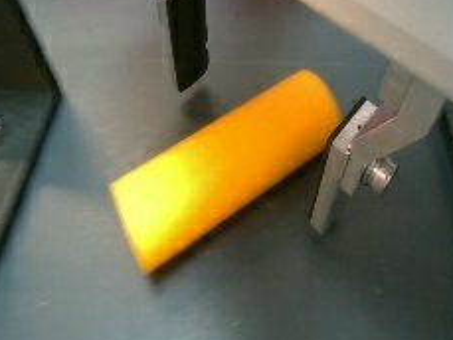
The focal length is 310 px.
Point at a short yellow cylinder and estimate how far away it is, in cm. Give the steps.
Location: (171, 202)
Edges: (126, 230), (334, 105)
Apparent span = sqrt((334 - 126)^2 + (230 - 105)^2) = 243 px
True span: about 9.8 cm
Distance = focal length * true span / apparent span = 310 * 9.8 / 243 = 12.5 cm
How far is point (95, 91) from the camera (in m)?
0.177
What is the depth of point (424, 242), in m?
0.134
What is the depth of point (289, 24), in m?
0.202
